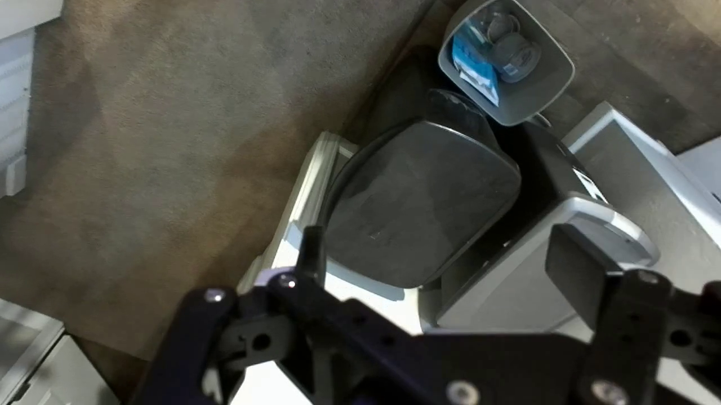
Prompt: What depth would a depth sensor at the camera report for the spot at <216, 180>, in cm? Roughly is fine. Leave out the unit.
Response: 146

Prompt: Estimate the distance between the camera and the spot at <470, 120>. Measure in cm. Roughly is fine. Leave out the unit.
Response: 78

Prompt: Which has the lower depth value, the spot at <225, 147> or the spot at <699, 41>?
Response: spot at <699, 41>

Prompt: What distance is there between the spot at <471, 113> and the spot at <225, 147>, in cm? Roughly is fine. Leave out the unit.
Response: 87

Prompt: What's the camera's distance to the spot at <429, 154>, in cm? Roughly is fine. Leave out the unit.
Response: 70

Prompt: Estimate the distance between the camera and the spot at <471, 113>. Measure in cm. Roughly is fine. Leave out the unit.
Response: 82

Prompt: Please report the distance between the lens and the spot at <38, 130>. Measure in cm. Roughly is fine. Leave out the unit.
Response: 140

